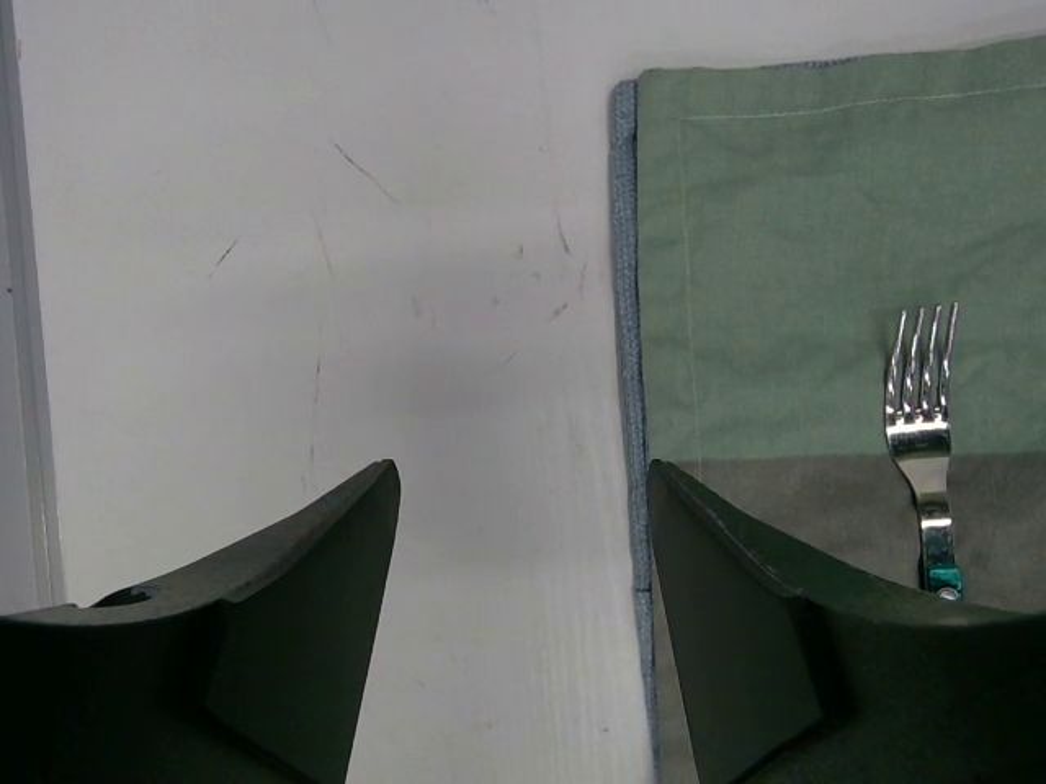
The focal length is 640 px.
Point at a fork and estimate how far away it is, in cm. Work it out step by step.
Position in the image: (917, 407)
Endpoints: (889, 453), (949, 451)
Size in the image = √((949 − 889)² + (453 − 451)²) = 60 px
Physical size ≈ 2.2 cm
Depth = focal length × physical size / size in the image = 640 × 2.2 / 60 = 23.5 cm
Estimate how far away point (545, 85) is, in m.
0.276
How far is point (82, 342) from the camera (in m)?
0.315
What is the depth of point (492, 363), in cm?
28.1
